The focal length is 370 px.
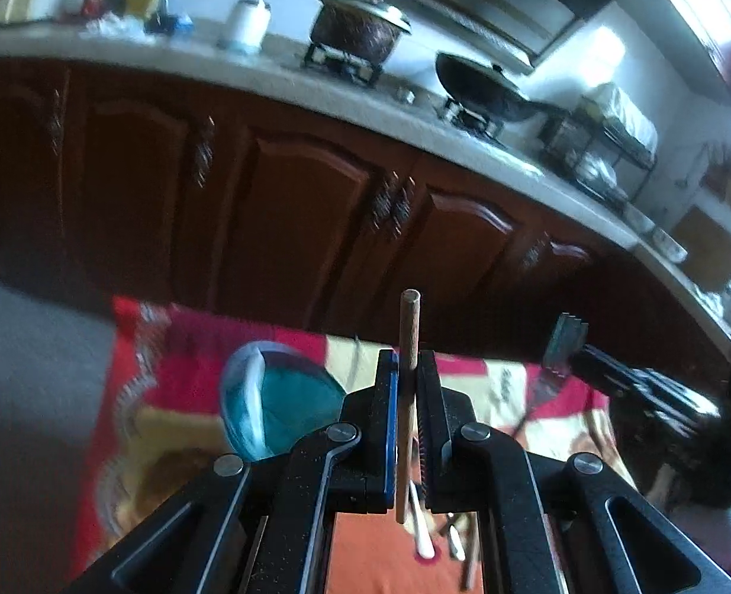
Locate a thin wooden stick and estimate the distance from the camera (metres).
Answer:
(410,339), 0.121 metres

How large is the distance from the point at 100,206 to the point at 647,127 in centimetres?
186.6

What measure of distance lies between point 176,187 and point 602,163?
54.98 inches

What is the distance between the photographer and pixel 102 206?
26.83 inches

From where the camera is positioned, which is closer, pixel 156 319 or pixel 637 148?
pixel 156 319

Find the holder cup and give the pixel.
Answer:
(267, 410)

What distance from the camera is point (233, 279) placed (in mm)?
871

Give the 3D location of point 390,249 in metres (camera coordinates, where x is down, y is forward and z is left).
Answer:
(-0.114, 0.864, -0.059)

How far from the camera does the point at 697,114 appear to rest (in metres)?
1.039

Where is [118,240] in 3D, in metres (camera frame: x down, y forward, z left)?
(-0.128, 0.748, 0.620)

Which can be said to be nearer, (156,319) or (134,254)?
(156,319)

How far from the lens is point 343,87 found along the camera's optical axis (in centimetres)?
64.0

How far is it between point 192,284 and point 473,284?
74.8 cm

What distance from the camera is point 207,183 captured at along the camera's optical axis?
0.697 meters

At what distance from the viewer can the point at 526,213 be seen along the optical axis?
834mm

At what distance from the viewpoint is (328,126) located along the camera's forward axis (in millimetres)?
653

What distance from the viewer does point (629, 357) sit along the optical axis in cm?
88.0

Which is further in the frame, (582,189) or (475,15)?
(582,189)

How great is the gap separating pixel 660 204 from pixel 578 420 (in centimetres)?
136.4
